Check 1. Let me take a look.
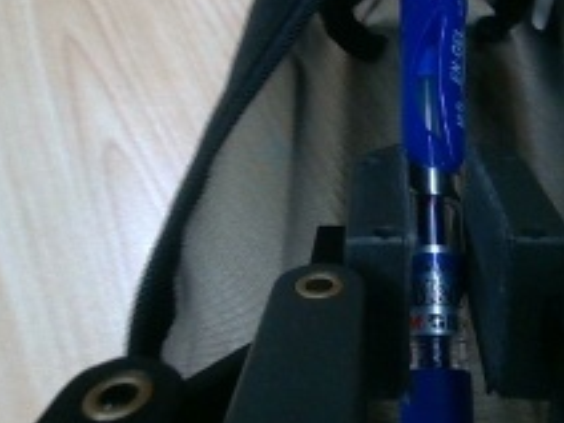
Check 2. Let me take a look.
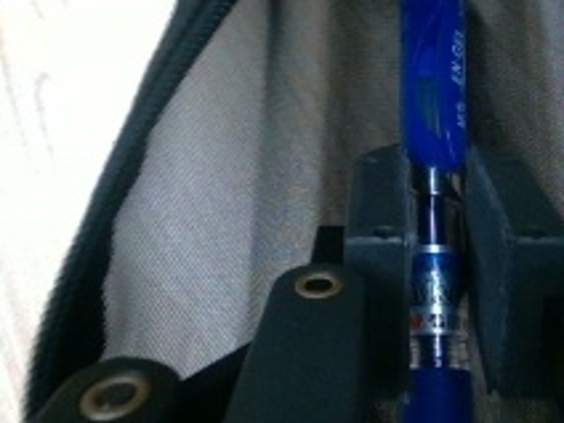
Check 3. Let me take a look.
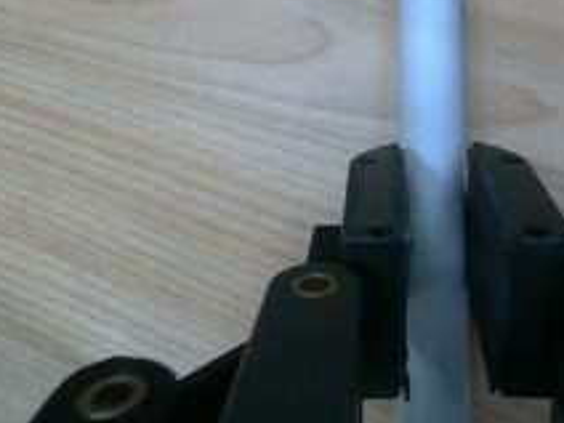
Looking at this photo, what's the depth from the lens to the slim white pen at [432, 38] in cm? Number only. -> 9.9
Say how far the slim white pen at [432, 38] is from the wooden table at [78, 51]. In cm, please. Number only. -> 8.8
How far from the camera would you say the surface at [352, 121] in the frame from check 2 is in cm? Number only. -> 14.6
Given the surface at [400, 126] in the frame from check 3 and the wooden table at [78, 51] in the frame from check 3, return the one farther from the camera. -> wooden table at [78, 51] in the frame from check 3
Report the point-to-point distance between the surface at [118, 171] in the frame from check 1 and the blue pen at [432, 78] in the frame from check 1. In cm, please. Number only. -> 12.5
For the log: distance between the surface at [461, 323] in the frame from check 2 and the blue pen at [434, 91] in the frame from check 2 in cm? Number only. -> 4.2
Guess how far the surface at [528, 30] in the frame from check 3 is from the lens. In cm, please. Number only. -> 11.8
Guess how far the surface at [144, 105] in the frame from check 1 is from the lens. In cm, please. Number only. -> 20.4
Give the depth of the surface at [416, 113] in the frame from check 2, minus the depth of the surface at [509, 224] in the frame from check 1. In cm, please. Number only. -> 3.0
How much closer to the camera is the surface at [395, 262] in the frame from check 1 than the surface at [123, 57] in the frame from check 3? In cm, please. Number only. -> 6.5
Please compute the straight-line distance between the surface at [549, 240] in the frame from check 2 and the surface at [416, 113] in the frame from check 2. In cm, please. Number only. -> 4.2
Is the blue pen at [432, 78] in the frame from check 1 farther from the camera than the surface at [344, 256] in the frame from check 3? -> yes
